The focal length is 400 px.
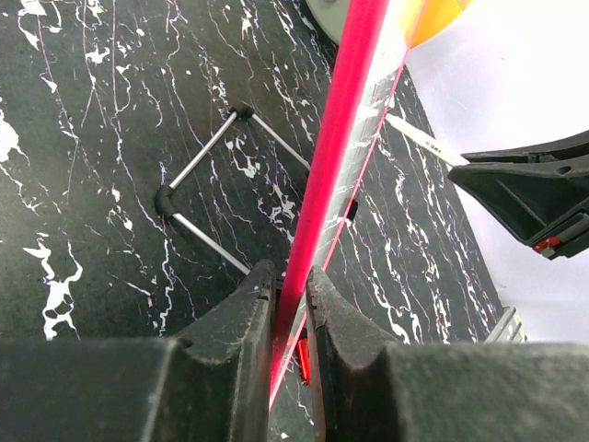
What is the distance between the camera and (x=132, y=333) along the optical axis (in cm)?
24.8

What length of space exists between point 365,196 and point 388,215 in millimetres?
52

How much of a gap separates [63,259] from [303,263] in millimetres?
186

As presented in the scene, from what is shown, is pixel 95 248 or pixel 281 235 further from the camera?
pixel 281 235

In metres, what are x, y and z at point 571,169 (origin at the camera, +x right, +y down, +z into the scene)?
(0.182, -0.033, 0.258)

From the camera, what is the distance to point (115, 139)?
282 millimetres

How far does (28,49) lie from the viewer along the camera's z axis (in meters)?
0.258

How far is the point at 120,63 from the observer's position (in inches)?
12.04

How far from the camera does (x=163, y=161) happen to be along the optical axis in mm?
306

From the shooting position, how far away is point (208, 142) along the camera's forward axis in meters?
0.346

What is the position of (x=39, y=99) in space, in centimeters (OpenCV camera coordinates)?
(-16.3, -7.7, 25.3)

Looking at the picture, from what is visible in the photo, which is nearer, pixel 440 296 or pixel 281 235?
pixel 281 235

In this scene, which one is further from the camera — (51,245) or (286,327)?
(51,245)

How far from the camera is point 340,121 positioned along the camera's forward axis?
8.1 centimetres

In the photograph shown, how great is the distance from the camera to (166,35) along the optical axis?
1.150ft

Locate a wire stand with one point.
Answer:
(206, 184)

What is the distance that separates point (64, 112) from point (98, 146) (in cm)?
2.9

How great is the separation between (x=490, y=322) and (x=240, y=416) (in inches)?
28.43
